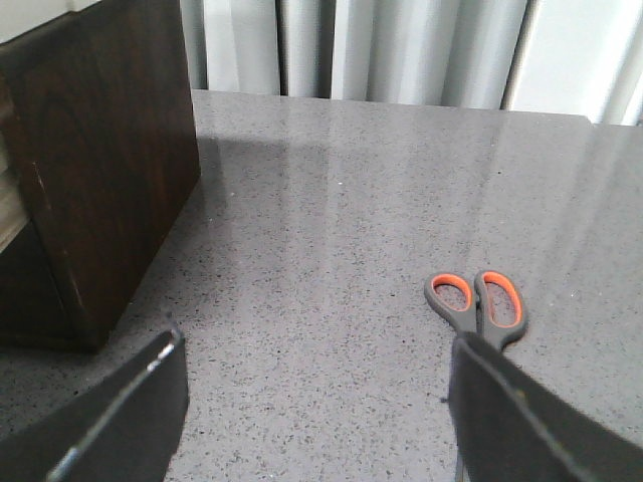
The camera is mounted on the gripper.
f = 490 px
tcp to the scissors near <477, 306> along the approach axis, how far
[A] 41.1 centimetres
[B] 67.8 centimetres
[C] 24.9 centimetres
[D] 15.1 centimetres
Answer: C
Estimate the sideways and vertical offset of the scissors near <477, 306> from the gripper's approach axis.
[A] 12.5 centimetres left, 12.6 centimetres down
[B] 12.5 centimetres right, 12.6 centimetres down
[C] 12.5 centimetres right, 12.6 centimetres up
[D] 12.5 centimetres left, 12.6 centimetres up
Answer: B
